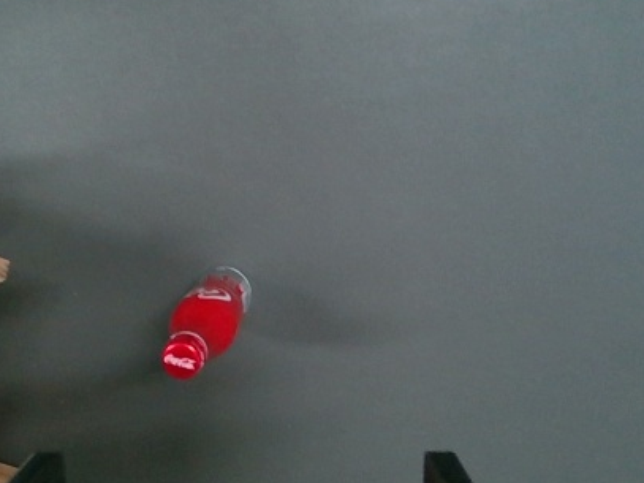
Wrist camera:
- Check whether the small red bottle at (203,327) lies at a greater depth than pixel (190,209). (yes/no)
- No.
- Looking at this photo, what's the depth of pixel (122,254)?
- 57.3 centimeters, roughly.
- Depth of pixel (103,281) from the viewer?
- 57.7 centimeters, roughly.
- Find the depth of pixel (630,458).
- Close to 62.6 centimeters.
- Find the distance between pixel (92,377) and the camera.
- Somewhere near 59.2 centimeters.
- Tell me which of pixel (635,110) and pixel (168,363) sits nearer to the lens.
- Pixel (168,363) is in front.
